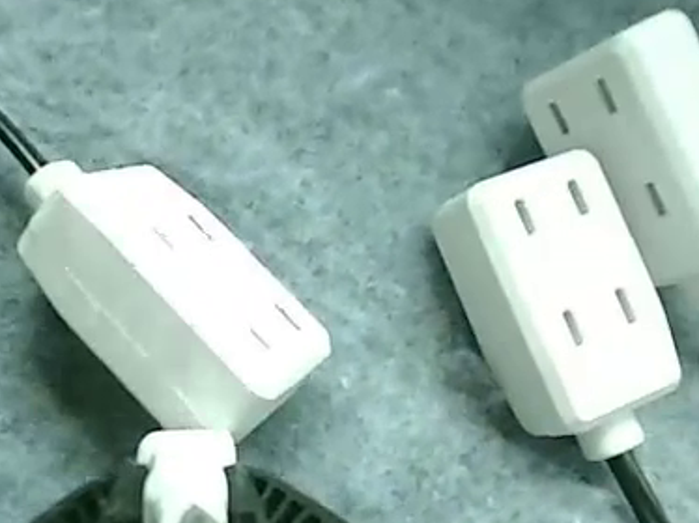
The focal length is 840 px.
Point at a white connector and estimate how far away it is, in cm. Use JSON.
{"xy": [559, 297], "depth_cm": 14.7}
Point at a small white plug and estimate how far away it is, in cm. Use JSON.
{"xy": [144, 273], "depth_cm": 12.7}
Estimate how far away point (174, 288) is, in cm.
12.8
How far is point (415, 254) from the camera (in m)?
0.165
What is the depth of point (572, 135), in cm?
16.7
